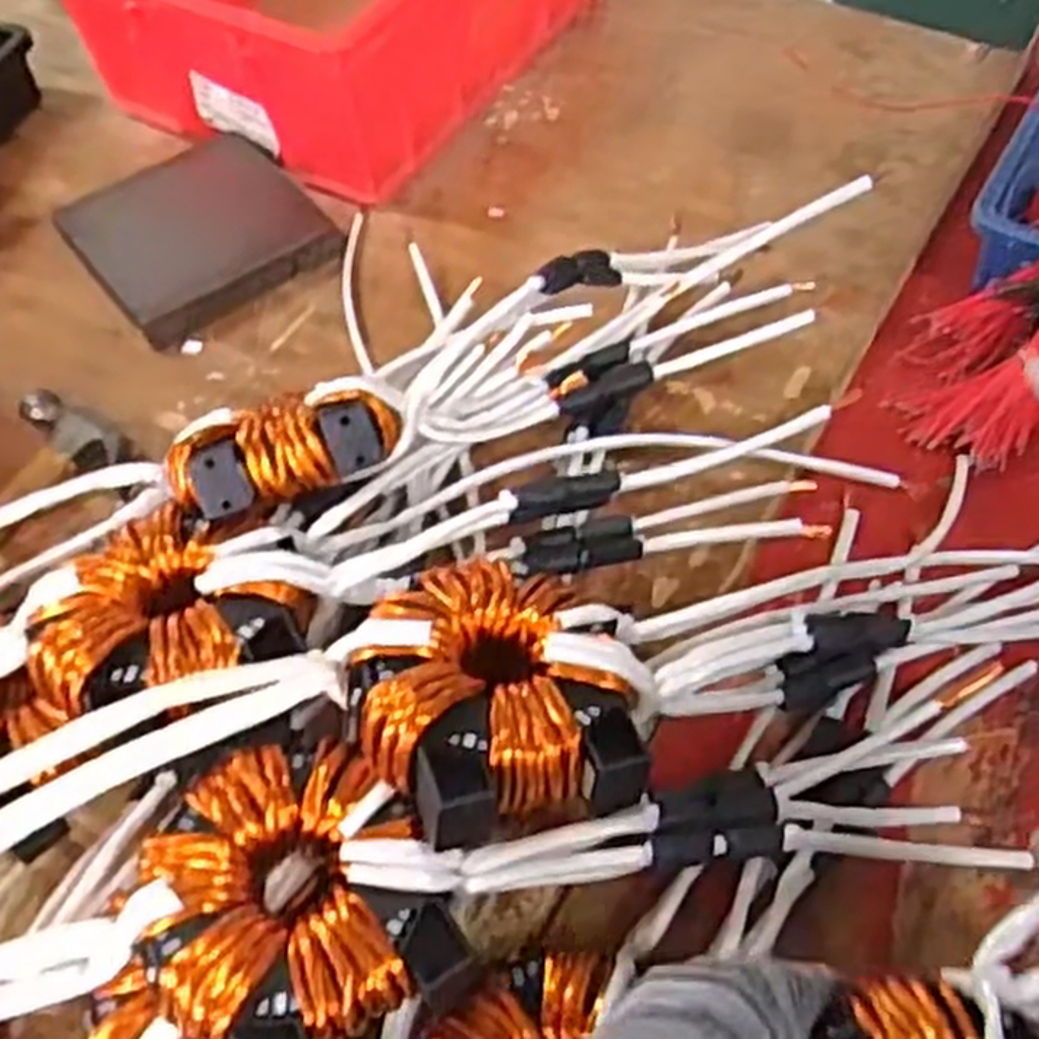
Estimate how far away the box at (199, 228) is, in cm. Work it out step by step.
Edge pixels: (102, 288), (293, 178)
Physical size ~ 17.0 cm
Size in pixels = sqrt((293 - 102)**2 + (288 - 178)**2) = 220 px
Focal length ~ 1090 px
Depth = focal length * physical size / size in pixels = 1090 * 17.0 / 220 = 84.2 cm
